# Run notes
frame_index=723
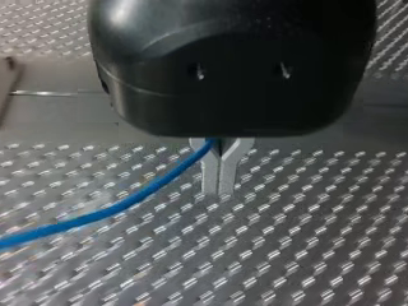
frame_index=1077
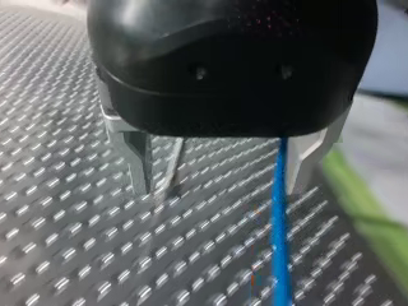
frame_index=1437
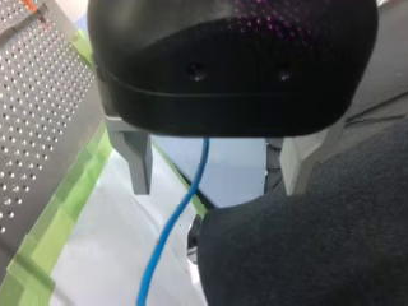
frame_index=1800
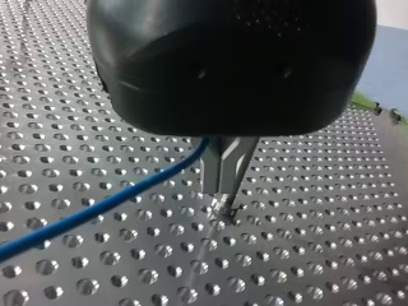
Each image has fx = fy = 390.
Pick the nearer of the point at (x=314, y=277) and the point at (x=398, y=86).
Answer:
the point at (x=314, y=277)
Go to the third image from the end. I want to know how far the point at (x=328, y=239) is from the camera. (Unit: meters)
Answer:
0.280 m
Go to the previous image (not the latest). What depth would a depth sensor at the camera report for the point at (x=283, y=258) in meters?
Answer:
0.666 m
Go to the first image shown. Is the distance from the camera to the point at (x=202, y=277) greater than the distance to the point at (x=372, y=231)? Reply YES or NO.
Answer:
NO
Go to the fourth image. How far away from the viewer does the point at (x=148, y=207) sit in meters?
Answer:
0.223 m
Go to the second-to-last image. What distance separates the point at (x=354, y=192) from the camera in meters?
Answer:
0.691 m
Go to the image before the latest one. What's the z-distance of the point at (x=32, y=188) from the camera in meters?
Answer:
0.395 m
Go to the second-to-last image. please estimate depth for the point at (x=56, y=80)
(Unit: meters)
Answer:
0.540 m
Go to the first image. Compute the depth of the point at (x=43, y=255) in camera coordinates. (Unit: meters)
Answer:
0.249 m
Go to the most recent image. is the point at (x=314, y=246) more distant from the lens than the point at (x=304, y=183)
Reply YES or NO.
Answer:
NO
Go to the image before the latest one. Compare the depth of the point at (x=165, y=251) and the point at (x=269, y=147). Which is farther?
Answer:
the point at (x=269, y=147)
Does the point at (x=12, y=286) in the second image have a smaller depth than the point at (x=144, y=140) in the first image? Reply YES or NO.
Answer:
YES
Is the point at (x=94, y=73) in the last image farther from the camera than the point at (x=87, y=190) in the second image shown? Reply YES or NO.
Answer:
YES
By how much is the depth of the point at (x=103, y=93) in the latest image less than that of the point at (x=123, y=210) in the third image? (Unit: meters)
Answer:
0.204 m
